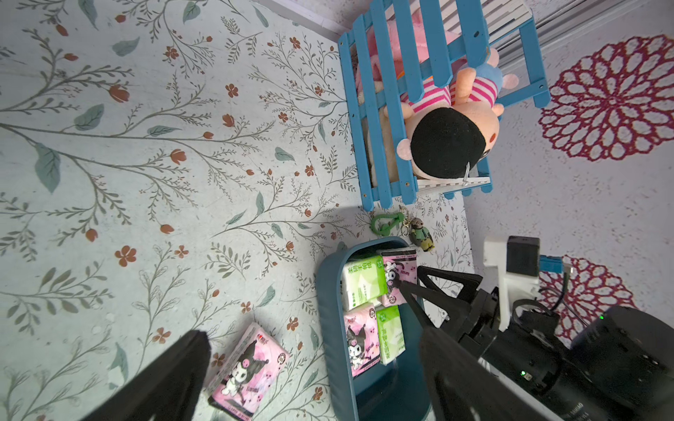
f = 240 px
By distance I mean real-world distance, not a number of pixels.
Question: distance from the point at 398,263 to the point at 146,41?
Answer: roughly 41.0 cm

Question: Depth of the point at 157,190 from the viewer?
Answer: The camera is 24.8 cm from the point at 157,190.

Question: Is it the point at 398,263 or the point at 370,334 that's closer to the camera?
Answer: The nearer one is the point at 370,334.

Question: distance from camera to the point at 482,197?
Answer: Maybe 65.8 cm.

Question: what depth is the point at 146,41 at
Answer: Roughly 26.2 cm from the viewpoint.

